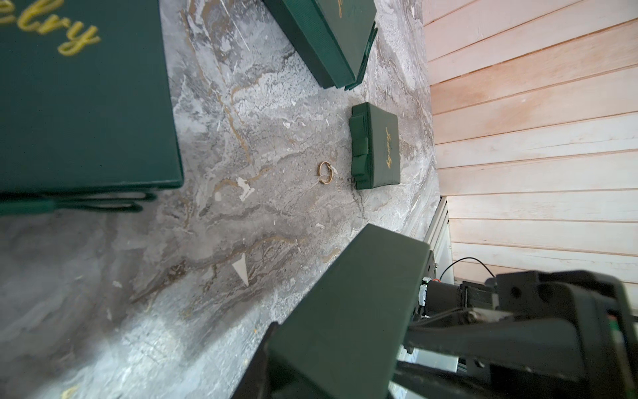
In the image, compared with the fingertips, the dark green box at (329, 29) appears higher.
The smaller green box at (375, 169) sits 17.8 cm from the gripper's fingertips.
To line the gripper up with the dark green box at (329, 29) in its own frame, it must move 11.9 cm up.
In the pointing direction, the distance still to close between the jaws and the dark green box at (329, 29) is 12.6 cm.
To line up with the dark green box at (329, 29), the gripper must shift right.
